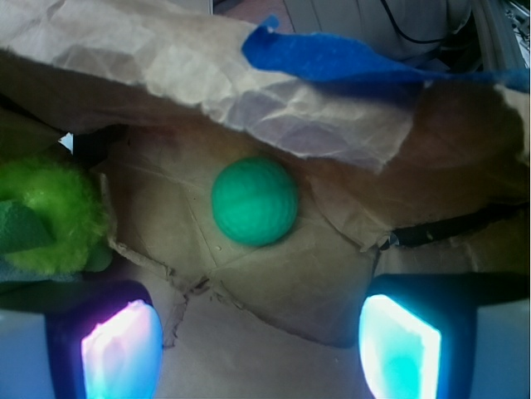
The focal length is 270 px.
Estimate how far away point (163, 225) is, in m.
0.134
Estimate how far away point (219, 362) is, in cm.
11.8
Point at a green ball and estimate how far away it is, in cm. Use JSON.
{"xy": [255, 202], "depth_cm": 11.6}
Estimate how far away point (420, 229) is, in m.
0.102
